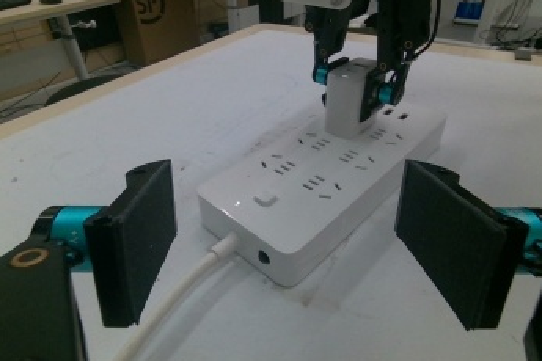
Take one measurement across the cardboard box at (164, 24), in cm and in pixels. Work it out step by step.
Actual size ≈ 57.3 cm
Edge pixels: (119, 30), (195, 20)
Size in pixels = √((195 − 119)² + (30 − 20)²) = 77 px
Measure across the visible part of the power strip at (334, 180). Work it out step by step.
Actual size ≈ 8.8 cm
Edge pixels: (290, 135), (369, 216)
Size in pixels = √((369 − 290)² + (216 − 135)²) = 113 px
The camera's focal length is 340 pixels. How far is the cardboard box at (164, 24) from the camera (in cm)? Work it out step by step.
Distance from the camera = focal length × actual size / size in pixels = 340 × 57.3 / 77 = 253.0 cm
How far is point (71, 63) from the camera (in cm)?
171.5
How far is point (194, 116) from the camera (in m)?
0.378
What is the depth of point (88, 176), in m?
0.298
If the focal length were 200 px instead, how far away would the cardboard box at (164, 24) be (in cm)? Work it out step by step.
Distance from the camera = focal length × actual size / size in pixels = 200 × 57.3 / 77 = 148.8 cm
